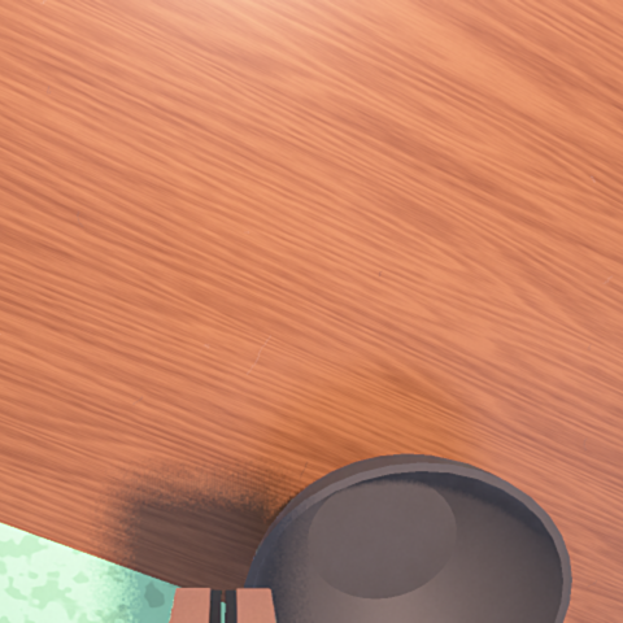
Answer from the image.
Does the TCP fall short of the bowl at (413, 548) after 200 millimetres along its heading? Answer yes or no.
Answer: No
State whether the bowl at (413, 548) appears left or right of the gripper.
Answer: My answer: right.
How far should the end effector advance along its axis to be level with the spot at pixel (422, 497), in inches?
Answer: Close to 3.4 inches.
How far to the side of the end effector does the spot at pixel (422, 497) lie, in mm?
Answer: My estimate is 75 millimetres right.
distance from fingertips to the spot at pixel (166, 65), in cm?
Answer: I estimate 15.2 centimetres.
